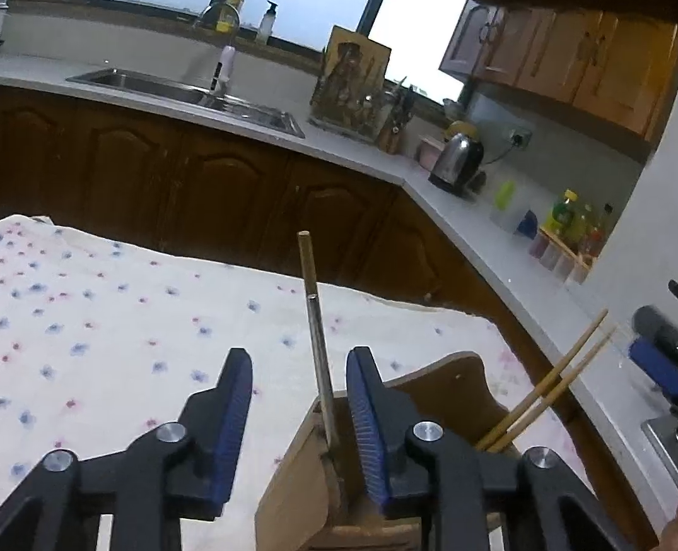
Which one is farther, camera-wise: the kettle located at (458, 159) or the floral tablecloth located at (61, 365)?
kettle

Which one is farther, camera-wise: the point at (265, 113) or the point at (89, 91)?
point at (265, 113)

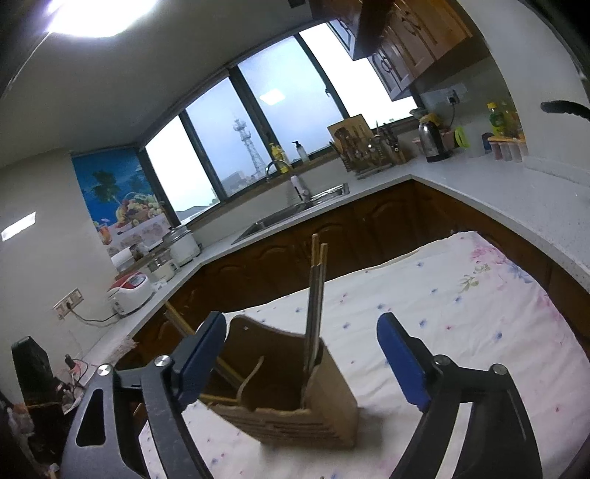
Which one is farther, camera-wise: the point at (416, 398) or the point at (214, 210)?
point at (214, 210)

Which one is farther, camera-wise: the point at (327, 215) or the point at (417, 280)?
point at (327, 215)

